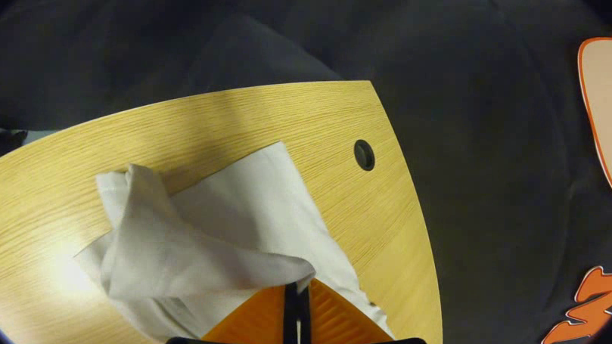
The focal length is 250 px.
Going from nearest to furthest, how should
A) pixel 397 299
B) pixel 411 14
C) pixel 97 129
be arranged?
pixel 97 129 < pixel 411 14 < pixel 397 299

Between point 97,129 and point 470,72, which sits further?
point 470,72

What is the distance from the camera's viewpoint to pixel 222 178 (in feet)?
0.83

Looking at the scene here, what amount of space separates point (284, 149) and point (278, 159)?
21mm

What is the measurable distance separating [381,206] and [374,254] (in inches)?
3.94

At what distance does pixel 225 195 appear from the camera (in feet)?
0.82

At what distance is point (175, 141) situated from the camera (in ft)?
0.78

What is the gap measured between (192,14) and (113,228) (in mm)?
415

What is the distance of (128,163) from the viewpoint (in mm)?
194

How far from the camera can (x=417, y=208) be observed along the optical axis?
1.677 ft

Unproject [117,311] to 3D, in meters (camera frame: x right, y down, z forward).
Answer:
(-0.178, 0.150, 0.138)

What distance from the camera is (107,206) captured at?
0.535ft

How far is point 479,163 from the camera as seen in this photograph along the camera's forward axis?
355 millimetres

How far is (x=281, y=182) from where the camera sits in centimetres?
30.0

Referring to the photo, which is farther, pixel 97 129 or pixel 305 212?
pixel 305 212

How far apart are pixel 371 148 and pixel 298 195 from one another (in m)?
0.21

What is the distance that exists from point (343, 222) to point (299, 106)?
21.6cm

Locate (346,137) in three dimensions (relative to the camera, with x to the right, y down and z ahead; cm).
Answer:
(7.1, -6.9, 41.3)

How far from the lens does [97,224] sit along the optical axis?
0.16 meters

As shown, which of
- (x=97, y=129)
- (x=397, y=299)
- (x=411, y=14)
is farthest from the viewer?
(x=397, y=299)

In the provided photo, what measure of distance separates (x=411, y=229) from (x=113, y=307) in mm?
535

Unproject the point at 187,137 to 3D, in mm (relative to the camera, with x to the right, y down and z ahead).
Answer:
(-132, -44, 246)

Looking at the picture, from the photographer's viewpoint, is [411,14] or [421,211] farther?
[421,211]
